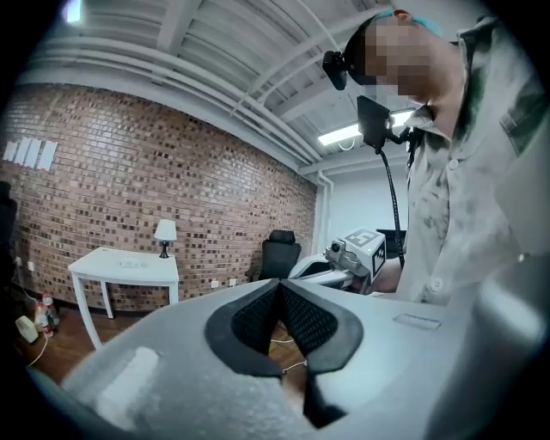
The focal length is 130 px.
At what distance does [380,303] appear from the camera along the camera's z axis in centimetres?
6.1

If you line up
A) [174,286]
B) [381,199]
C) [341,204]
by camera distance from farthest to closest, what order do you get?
[341,204]
[381,199]
[174,286]

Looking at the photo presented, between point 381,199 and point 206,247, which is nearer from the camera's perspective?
point 206,247

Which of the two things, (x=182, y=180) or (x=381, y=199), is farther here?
(x=381, y=199)

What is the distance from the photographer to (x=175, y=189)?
110.9cm

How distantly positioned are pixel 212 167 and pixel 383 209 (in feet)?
9.133

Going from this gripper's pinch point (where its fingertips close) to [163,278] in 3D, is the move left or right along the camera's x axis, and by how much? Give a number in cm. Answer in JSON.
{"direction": "left", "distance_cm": 73.6}

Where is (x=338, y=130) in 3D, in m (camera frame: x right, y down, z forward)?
(0.694, -1.000, 1.216)

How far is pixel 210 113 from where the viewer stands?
1.245 metres

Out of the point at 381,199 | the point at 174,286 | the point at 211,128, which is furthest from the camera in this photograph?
the point at 381,199

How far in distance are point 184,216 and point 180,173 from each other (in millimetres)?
452

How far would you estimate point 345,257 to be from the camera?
0.656ft

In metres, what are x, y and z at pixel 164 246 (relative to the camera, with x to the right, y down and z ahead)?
(-1.036, 0.255, 0.971)

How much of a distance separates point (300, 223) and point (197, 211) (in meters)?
1.859

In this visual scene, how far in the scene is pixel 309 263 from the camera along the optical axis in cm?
23.2

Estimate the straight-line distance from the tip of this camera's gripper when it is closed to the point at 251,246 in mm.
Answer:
1736

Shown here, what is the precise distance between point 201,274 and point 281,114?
86.38 inches

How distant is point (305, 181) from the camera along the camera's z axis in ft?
8.796

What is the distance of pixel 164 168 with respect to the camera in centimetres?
101.1

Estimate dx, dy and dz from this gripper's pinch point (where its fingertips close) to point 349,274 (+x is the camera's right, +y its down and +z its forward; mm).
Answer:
(108, 36, 72)

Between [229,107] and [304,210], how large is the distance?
2166 mm

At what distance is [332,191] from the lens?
2.481 metres

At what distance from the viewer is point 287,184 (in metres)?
2.278

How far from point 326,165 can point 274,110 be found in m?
1.245

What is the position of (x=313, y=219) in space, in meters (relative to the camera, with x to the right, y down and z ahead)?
(0.848, 0.019, 2.928)

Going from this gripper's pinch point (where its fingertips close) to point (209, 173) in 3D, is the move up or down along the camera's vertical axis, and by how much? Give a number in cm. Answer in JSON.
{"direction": "up", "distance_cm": 57.7}
